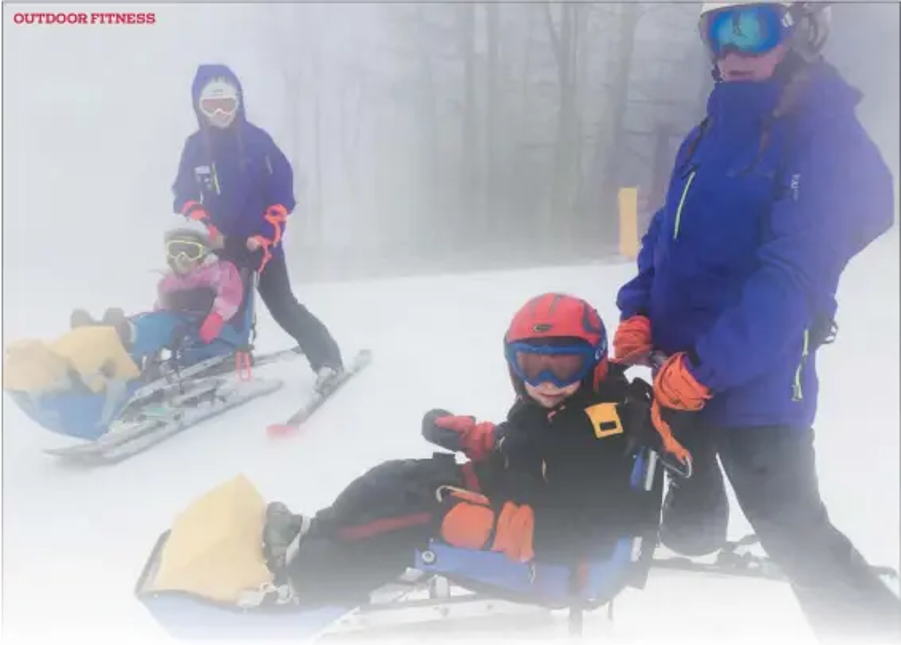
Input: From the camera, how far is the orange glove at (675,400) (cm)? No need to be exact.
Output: 294 centimeters
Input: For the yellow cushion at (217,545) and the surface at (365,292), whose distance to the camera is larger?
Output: the surface at (365,292)
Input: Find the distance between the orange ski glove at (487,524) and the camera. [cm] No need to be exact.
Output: 300 centimeters
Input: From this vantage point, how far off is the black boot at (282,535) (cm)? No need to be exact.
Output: 308 centimeters
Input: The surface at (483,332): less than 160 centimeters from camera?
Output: no
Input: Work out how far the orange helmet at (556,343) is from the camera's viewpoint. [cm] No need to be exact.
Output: 299 centimeters
